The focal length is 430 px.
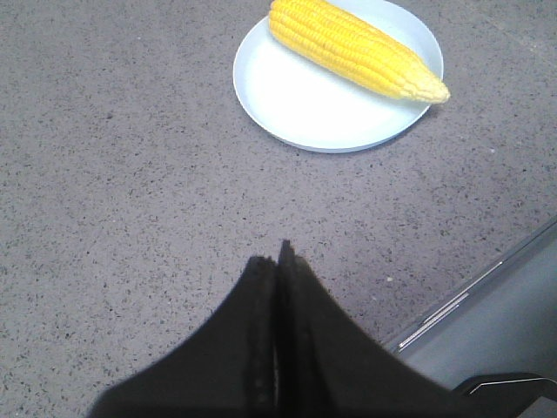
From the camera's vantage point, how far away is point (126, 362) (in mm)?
288

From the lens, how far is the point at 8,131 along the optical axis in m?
0.402

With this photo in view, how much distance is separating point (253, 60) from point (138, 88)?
4.49 inches

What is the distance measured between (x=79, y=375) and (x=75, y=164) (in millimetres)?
177

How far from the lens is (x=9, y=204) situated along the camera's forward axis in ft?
1.189

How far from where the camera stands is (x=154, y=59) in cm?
43.0

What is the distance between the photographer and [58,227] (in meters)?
0.346

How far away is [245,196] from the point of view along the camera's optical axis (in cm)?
34.1

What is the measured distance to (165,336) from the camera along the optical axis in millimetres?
294

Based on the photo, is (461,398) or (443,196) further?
(443,196)

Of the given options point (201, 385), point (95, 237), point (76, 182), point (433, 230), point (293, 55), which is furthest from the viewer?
point (293, 55)

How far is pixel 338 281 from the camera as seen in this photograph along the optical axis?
29.9cm

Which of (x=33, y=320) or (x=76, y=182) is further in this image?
(x=76, y=182)

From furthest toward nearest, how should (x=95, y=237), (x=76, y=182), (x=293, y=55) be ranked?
(x=293, y=55) → (x=76, y=182) → (x=95, y=237)

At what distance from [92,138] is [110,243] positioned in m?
0.110

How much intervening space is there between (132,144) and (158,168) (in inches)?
1.50

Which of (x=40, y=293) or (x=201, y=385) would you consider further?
(x=40, y=293)

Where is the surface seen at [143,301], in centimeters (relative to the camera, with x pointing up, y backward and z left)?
(-8.0, -30.8, 9.8)

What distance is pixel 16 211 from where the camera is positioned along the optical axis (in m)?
0.358

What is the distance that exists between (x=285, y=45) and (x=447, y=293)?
0.879 feet

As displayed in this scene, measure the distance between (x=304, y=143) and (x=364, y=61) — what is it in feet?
0.269

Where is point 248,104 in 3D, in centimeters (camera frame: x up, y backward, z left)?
(7.5, -37.3, 2.7)

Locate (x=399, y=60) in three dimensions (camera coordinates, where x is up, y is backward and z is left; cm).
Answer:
(10.1, -33.6, -9.4)
